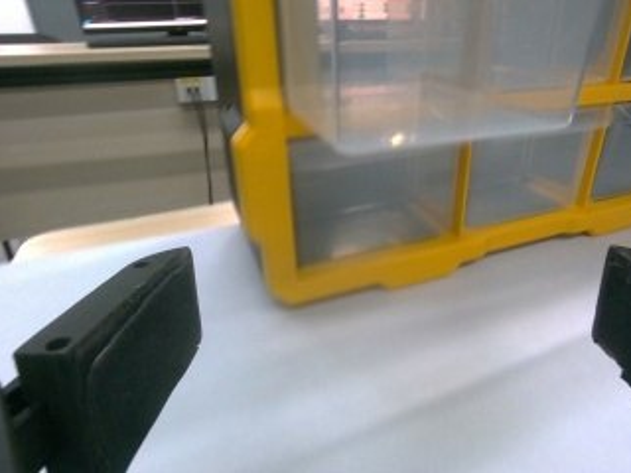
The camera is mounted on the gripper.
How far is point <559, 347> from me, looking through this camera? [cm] It's 23 cm away.
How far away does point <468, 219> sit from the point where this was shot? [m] 0.30 m, roughly.
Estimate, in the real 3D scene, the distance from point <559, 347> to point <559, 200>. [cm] Estimated: 14 cm.
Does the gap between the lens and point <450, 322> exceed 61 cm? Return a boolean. False
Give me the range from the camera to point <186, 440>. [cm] Roughly 19 cm.
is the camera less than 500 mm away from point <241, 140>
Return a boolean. True
